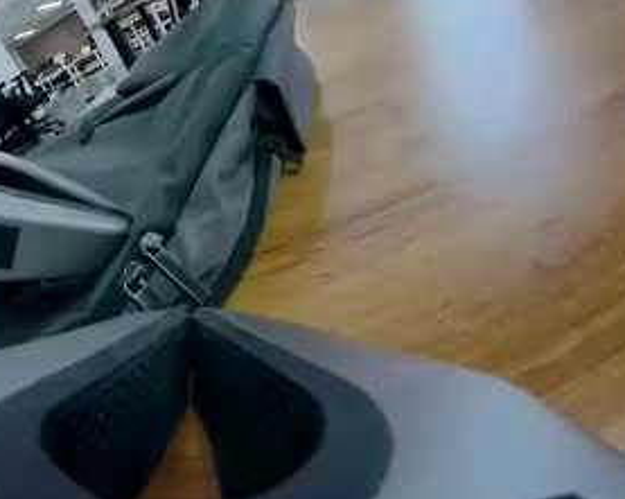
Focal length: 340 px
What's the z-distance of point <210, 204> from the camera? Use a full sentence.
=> Point <210, 204> lies at roughly 0.173m from the camera.
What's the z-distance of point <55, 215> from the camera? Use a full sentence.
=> Point <55, 215> lies at roughly 0.109m from the camera.
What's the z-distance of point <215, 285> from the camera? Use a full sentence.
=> Point <215, 285> lies at roughly 0.167m from the camera.
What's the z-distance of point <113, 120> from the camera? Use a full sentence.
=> Point <113, 120> lies at roughly 0.307m from the camera.
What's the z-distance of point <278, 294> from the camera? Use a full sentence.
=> Point <278, 294> lies at roughly 0.180m from the camera.
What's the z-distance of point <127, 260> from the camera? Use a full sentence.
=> Point <127, 260> lies at roughly 0.135m from the camera.
